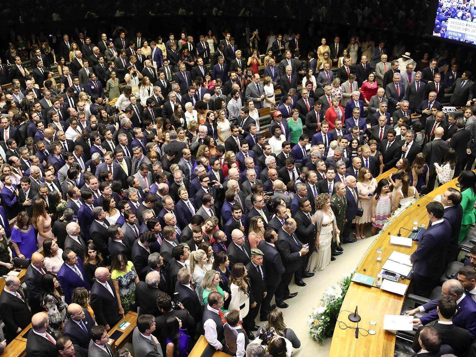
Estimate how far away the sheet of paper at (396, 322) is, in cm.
531.6
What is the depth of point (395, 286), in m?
5.930
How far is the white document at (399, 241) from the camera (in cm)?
675.0
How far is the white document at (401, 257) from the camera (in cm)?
642.6
